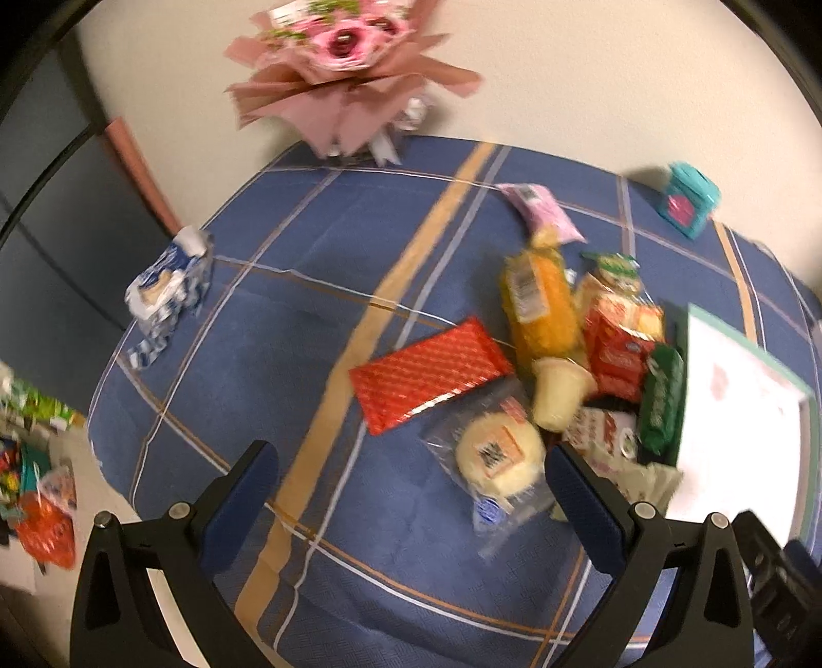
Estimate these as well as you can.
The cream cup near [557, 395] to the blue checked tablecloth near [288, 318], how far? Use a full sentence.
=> As the crow flies, the cream cup to the blue checked tablecloth is 256 mm.
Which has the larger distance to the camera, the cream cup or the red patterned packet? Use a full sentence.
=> Ranking the cream cup and the red patterned packet by depth, the farther comes out as the red patterned packet.
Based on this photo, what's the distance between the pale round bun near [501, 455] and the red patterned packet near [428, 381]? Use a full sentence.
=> The Euclidean distance from the pale round bun to the red patterned packet measures 86 mm.
